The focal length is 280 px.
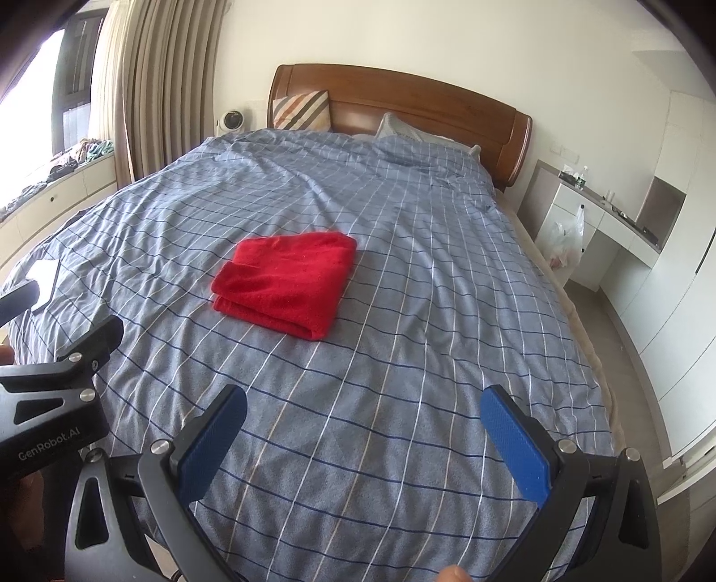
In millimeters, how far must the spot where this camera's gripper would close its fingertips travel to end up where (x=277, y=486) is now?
188

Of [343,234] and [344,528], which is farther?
[343,234]

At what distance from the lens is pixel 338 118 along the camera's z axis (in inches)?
60.82

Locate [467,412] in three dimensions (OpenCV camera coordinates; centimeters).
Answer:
(13.7, 13.5, 32.2)

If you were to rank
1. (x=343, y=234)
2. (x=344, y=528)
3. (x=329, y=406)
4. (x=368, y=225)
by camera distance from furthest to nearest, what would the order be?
(x=368, y=225)
(x=343, y=234)
(x=329, y=406)
(x=344, y=528)

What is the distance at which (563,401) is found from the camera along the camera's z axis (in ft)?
1.14

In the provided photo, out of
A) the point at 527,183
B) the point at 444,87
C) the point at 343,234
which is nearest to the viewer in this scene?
the point at 343,234

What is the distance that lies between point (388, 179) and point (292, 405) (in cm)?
101.8

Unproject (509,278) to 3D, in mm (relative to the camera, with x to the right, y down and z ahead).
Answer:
(345, -70, 576)

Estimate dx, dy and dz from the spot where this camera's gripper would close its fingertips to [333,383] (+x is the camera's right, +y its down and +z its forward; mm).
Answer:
(-35, 54, 191)

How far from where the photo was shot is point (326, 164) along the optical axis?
1.04 m

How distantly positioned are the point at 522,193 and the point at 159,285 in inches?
86.20

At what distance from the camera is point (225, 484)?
21.3 centimetres

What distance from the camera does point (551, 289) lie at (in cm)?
60.3

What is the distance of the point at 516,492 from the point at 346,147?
1.46m

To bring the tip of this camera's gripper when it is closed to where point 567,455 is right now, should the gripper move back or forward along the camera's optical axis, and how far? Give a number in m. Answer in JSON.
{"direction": "back", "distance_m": 0.076}

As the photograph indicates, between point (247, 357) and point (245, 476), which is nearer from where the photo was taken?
point (245, 476)

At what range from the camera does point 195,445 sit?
0.219 feet

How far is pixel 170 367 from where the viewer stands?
0.29m

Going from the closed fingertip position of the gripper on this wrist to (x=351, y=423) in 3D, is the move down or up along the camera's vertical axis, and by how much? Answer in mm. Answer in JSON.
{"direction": "down", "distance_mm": 91}

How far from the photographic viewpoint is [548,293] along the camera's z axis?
56.4 centimetres

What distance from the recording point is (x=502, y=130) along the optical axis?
1355 mm

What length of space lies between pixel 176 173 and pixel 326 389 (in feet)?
3.28

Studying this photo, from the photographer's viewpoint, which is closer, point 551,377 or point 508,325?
point 551,377

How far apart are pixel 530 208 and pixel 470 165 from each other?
635 mm

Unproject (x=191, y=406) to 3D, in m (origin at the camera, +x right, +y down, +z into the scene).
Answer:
(-0.197, 0.114, 0.260)

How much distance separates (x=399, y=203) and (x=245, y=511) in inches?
33.30
